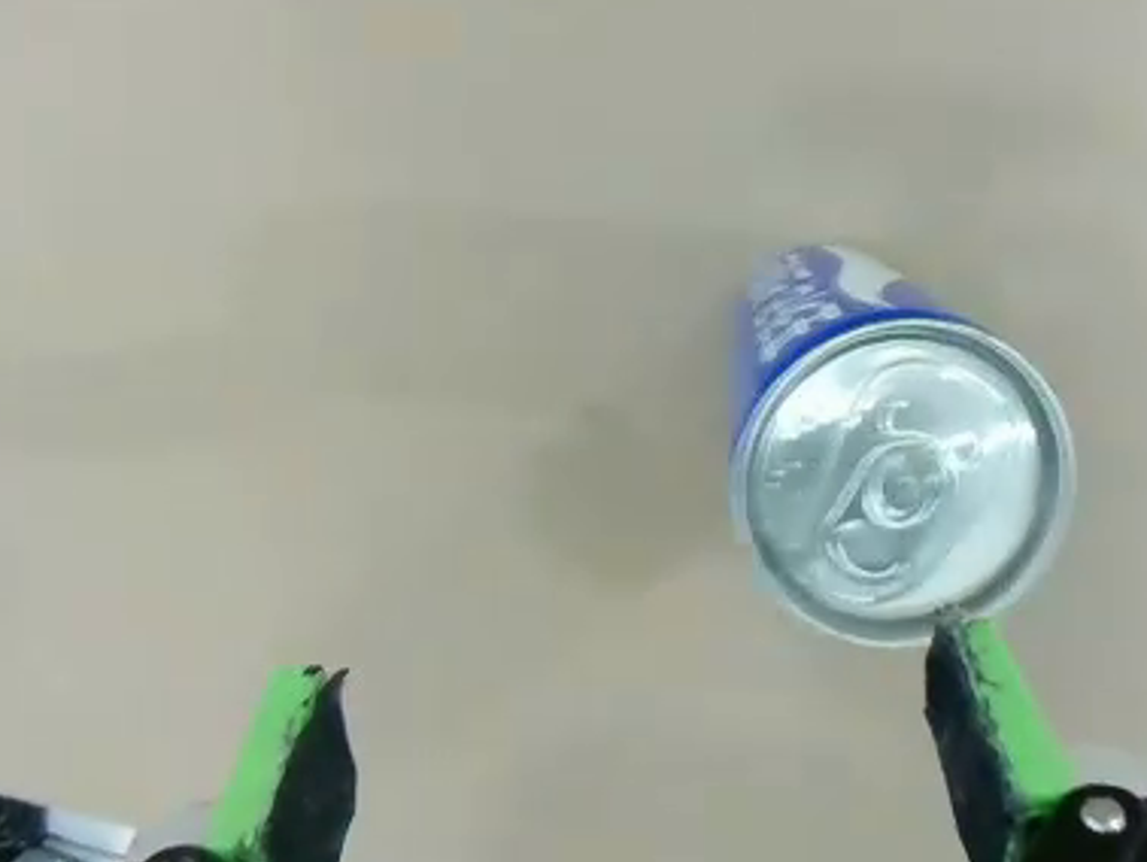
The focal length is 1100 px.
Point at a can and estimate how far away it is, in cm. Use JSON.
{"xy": [896, 468], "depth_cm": 16.2}
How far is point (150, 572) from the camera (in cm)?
31.8
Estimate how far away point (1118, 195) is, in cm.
28.1
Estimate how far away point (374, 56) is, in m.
0.28
